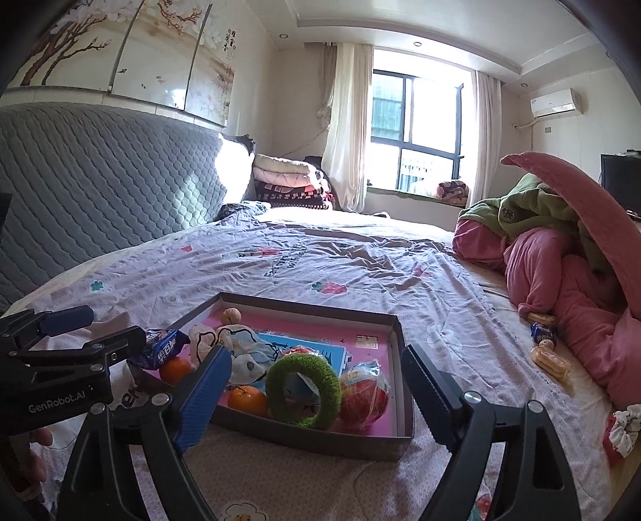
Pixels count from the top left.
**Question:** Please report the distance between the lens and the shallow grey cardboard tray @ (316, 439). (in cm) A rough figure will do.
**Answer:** 17 centimetres

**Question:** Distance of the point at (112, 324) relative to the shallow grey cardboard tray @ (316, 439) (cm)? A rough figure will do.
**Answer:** 36 centimetres

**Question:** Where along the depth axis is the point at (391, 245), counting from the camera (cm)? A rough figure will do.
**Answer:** 87 centimetres

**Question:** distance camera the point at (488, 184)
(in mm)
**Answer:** 2234 millimetres

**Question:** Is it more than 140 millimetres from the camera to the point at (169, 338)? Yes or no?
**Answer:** yes

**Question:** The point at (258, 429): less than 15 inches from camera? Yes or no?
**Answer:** yes

